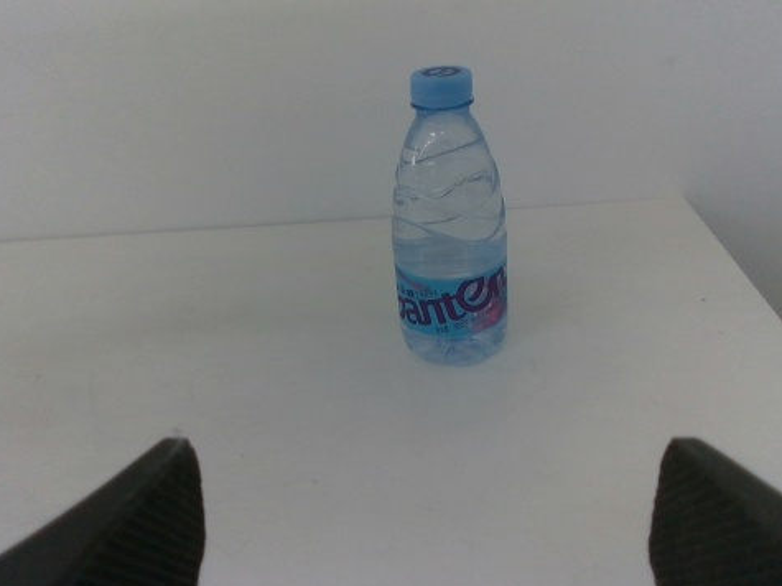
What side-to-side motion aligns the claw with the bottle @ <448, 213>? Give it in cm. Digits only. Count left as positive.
-2.4
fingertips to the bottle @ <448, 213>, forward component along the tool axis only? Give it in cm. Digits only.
28.2
